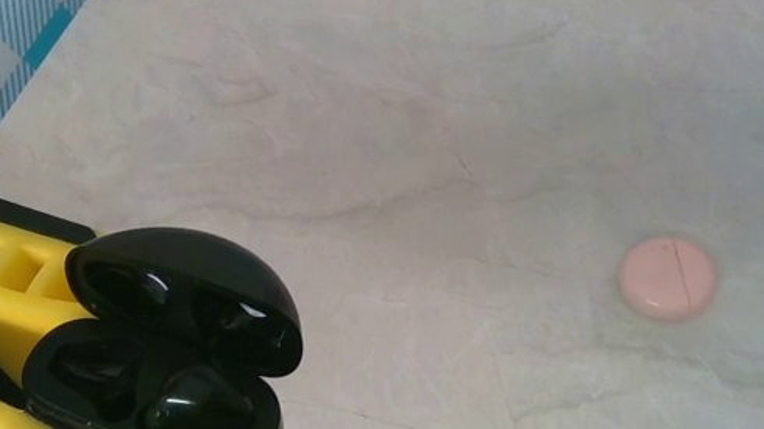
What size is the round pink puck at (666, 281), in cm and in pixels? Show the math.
Physical span: about 4.9 cm
Edges: (657, 319), (677, 237)
Span in the image = sqrt((677 - 657)^2 + (319 - 237)^2) = 84 px
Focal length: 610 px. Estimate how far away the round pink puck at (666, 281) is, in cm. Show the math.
Depth = focal length * physical span / span in the image = 610 * 4.9 / 84 = 35.6 cm
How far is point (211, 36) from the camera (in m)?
0.613
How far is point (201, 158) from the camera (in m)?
0.549
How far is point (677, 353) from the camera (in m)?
0.349
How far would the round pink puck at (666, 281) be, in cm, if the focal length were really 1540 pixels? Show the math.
Depth = focal length * physical span / span in the image = 1540 * 4.9 / 84 = 89.8 cm
